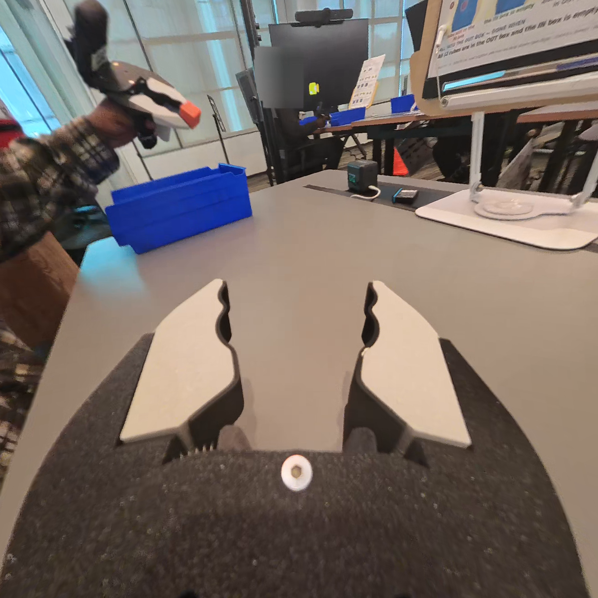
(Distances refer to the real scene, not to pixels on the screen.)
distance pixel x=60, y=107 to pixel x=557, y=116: 202 inches.
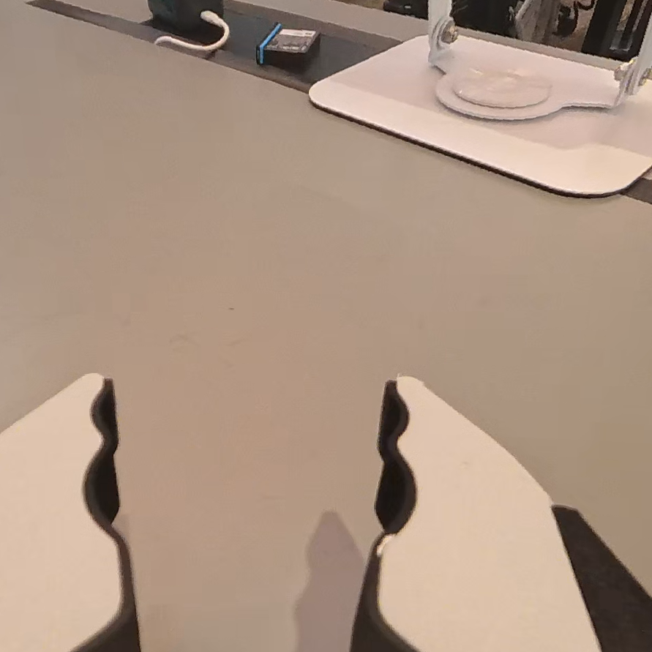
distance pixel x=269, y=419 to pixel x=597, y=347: 6 inches.
